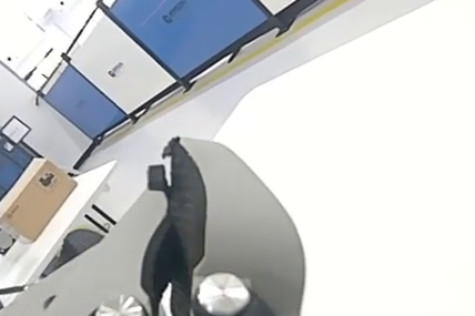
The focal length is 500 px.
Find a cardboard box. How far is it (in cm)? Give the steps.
Pixel: (42, 187)
Endpoints: (10, 230), (59, 168)
Size in pixels = sqrt((59 - 10)^2 + (230 - 168)^2) = 79 px
Real size: about 26.3 cm
Depth = focal length * real size / size in pixels = 500 * 26.3 / 79 = 166.5 cm
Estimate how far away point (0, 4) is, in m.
5.321
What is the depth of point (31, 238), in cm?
166.3
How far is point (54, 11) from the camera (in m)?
5.342
